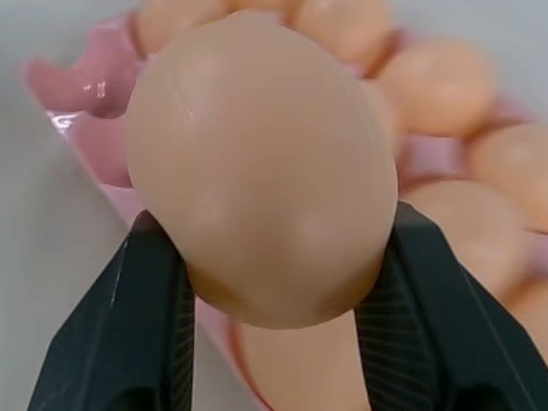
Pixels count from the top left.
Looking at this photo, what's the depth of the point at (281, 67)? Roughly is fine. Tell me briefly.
The point at (281, 67) lies at roughly 3 inches from the camera.
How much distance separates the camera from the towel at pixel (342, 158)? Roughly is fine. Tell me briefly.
This photo doesn't show any towel.
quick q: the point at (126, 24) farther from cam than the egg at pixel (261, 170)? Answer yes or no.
Yes
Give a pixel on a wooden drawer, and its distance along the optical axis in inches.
I don't see any wooden drawer in this image.
